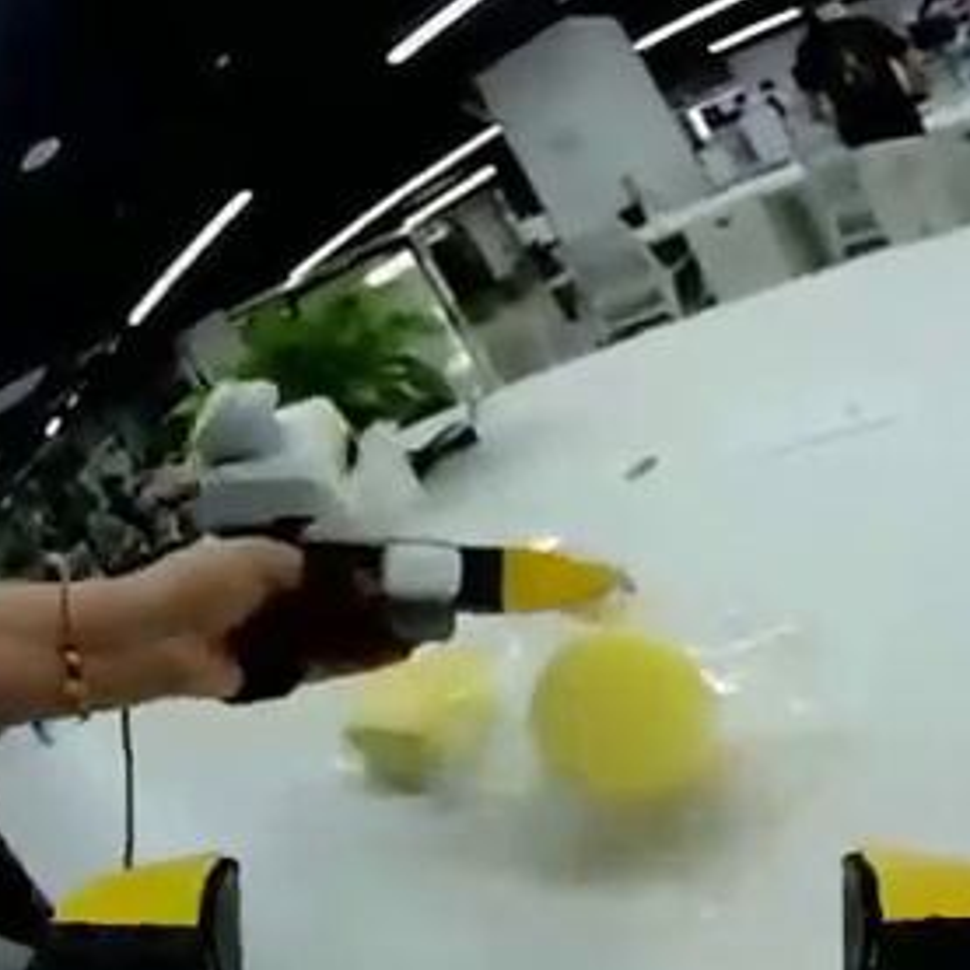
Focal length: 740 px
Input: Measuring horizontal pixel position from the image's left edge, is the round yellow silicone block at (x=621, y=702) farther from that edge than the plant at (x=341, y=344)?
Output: Yes
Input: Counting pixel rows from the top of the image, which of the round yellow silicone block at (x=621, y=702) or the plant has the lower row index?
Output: The plant
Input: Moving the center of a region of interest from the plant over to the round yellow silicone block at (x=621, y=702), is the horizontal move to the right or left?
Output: Right
